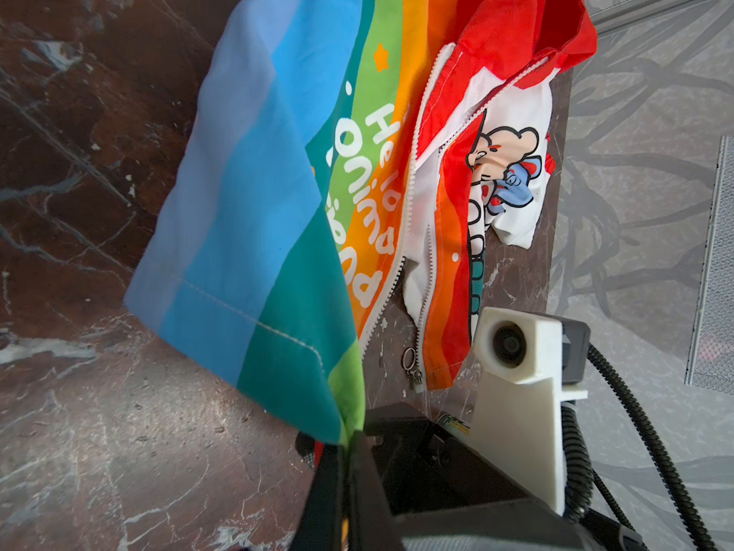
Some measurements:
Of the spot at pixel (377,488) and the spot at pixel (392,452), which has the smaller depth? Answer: The spot at pixel (377,488)
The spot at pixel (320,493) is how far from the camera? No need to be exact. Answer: 69 millimetres
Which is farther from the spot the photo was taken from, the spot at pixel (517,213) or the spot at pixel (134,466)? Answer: The spot at pixel (517,213)
